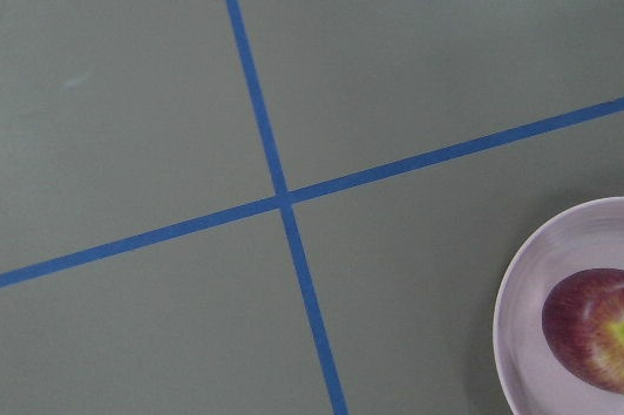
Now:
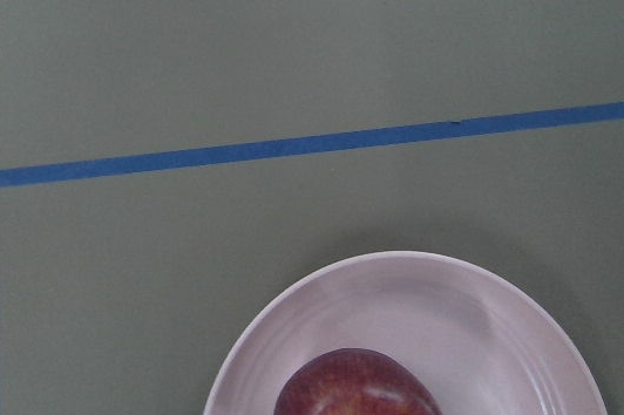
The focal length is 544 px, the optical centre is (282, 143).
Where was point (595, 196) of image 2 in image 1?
out of view
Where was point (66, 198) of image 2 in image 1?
[343, 204]
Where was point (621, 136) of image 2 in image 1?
out of view
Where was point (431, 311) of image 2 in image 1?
[623, 239]
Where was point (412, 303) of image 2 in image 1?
[609, 235]
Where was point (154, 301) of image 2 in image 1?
[424, 266]
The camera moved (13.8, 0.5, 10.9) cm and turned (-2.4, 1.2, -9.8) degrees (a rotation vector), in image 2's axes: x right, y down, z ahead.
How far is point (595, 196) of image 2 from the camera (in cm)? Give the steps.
In image 1: out of view, so can't triangulate
Depth by eye ≈ 28.1 cm
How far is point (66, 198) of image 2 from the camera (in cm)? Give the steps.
In image 1: (343, 204)
Lens distortion: small
With the camera's turn undone = (343, 204) rotated by (2.4, -1.2, 9.8) degrees = (322, 189)
Parallax in x = 322 − 66 = 256 px
Pixels from centre = 322 − 282 = 40 px
Depth = (focal length × move right − pixels from centre × move ahead) ÷ parallax = (544 × 13.8 − 40 × 10.9) ÷ 256 = (7507.2 − 436) ÷ 256 = 7071.2 ÷ 256 = 27.6 cm
